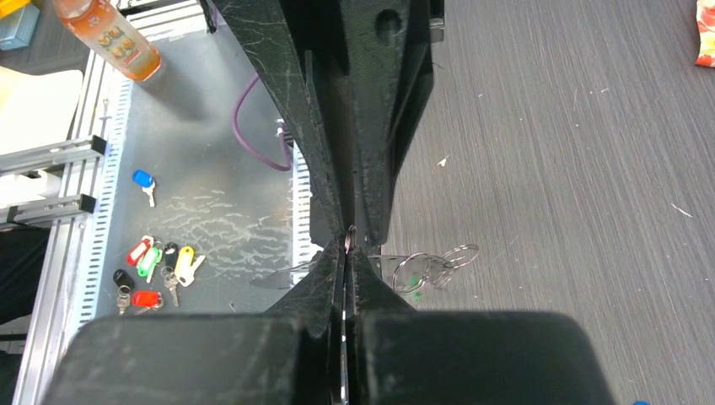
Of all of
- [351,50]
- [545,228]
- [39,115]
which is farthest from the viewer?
[39,115]

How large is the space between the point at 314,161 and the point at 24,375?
2.388 ft

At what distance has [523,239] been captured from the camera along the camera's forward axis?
0.472 metres

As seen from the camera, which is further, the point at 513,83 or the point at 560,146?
the point at 513,83

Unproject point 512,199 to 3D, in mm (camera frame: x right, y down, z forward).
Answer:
(214, -10, 489)

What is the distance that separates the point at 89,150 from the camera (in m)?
0.658

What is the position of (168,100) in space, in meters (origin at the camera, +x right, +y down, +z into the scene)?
(-0.346, -0.199, 0.679)

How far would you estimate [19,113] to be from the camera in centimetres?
125.6

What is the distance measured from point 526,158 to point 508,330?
20.70 inches

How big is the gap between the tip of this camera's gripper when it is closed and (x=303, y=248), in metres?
0.391

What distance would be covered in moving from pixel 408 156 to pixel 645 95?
0.329 metres

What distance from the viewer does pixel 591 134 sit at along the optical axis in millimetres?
492

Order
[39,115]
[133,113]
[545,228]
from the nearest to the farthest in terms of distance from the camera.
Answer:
1. [545,228]
2. [133,113]
3. [39,115]

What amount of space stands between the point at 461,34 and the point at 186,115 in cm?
49.5

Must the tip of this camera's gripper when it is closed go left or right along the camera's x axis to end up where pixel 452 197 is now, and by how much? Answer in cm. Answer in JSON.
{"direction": "right", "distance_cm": 14.1}

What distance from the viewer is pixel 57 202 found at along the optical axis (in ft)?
2.066

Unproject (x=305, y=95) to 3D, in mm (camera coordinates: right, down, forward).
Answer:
(-15, -35, 116)

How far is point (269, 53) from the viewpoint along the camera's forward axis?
0.359 ft

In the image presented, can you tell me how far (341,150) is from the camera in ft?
0.456

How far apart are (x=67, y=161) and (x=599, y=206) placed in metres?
0.882

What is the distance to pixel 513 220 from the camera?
1.579ft

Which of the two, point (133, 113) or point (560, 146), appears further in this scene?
point (133, 113)

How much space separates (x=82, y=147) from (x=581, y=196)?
821mm

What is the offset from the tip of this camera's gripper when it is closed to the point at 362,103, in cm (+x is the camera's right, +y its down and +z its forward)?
(0.6, -5.0, -3.6)

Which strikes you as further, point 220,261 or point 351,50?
point 220,261

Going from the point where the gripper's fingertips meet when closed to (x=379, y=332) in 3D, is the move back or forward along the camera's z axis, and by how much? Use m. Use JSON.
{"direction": "back", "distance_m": 0.114}

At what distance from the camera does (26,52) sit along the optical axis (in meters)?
2.115
